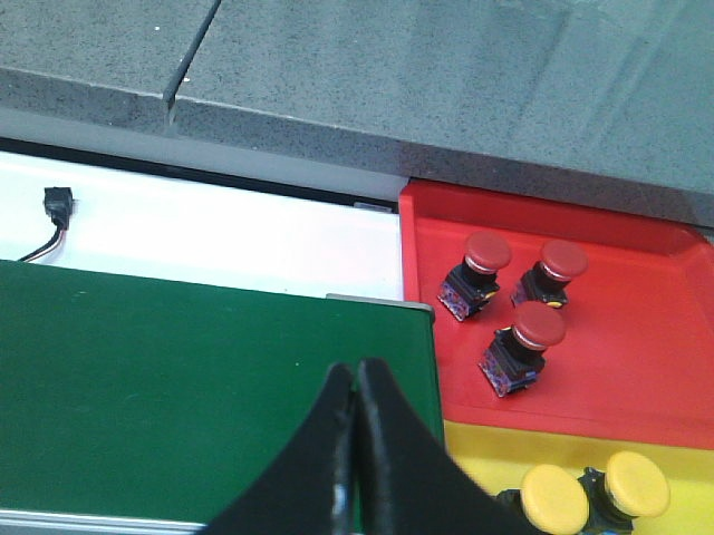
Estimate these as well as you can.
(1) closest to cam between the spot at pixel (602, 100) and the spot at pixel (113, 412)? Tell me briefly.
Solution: The spot at pixel (113, 412), it seems.
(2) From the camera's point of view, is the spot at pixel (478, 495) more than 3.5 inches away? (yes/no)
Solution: No
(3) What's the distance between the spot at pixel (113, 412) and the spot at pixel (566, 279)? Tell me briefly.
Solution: 13.2 inches or so.
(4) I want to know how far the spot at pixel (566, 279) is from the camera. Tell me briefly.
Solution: 17.2 inches from the camera.
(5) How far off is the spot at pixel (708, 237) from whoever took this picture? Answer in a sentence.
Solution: It's 22.3 inches away.
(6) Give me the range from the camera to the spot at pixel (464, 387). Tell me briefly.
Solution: 16.9 inches from the camera.
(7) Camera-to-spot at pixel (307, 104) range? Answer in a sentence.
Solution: The depth is 19.2 inches.
